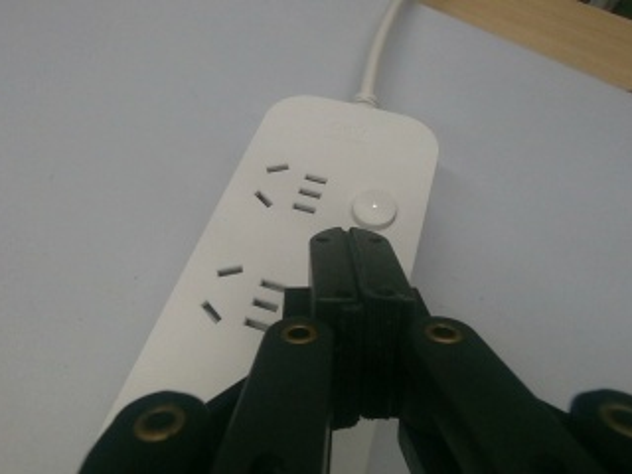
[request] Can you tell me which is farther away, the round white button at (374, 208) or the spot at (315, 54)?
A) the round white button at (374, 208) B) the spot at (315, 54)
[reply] B) the spot at (315, 54)
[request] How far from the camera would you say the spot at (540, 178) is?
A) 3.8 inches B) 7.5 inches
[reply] B) 7.5 inches
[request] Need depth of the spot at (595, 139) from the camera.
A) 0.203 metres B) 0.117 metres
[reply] A) 0.203 metres
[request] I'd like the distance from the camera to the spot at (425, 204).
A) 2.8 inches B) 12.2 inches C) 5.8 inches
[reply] C) 5.8 inches
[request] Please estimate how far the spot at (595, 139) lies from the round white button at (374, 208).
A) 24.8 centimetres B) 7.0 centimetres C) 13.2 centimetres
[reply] C) 13.2 centimetres
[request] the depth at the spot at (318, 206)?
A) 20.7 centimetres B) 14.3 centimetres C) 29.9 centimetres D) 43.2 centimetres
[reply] B) 14.3 centimetres
